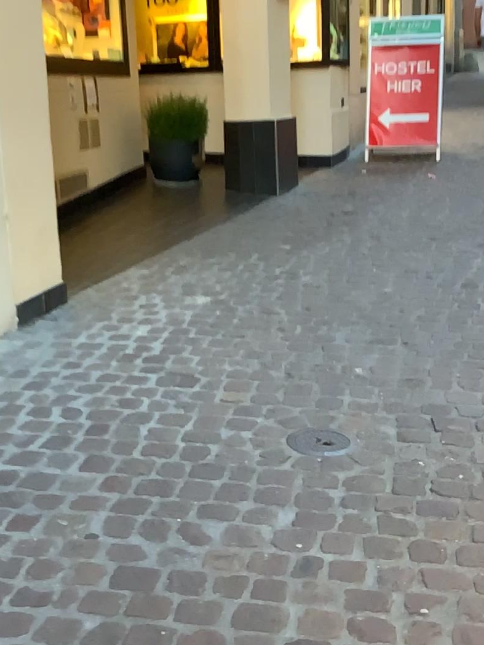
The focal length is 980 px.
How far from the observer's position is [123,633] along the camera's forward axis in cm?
202

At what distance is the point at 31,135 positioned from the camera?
4.16 m

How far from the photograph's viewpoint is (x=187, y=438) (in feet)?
9.75

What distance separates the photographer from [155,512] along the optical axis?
253cm

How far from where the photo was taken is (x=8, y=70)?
396cm

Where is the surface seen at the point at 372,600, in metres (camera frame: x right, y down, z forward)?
(0.28, 0.60, 2.12)

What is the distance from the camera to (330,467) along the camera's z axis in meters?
2.76

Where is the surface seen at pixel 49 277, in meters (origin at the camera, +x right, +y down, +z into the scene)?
(-0.87, -0.20, 4.38)

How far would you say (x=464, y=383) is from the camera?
11.0ft

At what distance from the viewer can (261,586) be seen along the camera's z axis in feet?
7.15

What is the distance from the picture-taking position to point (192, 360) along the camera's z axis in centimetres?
366
